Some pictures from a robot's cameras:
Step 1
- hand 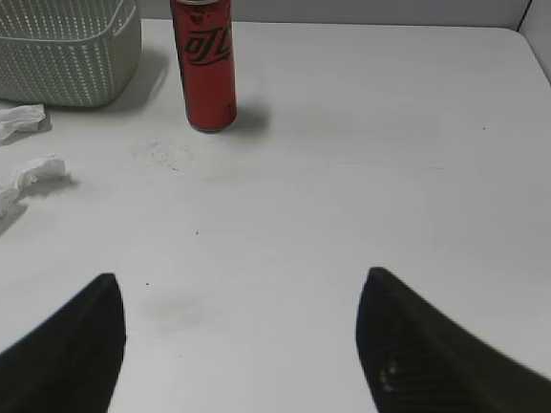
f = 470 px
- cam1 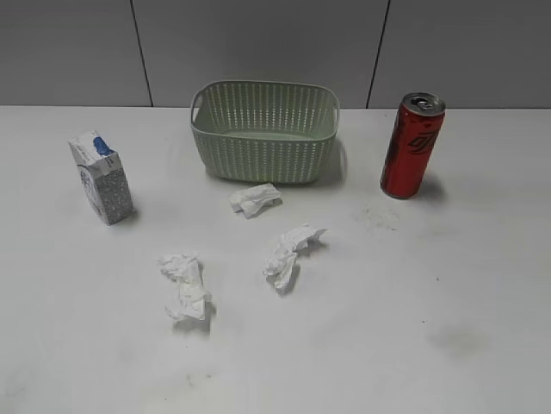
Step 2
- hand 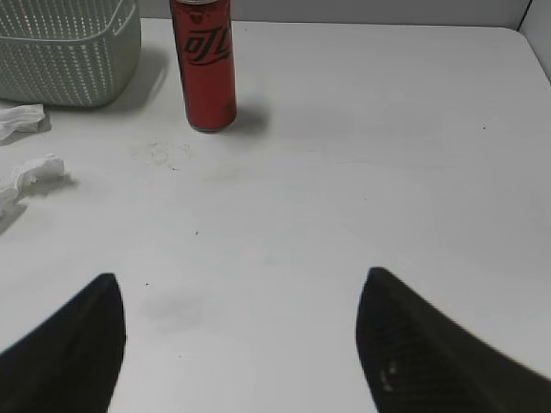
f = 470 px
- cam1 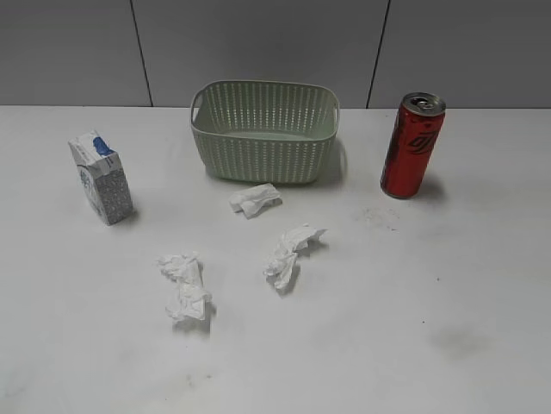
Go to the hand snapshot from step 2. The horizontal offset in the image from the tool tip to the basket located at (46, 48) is 19 cm left.
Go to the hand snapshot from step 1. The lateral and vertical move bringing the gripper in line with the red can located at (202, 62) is 3 cm left and 2 cm up.
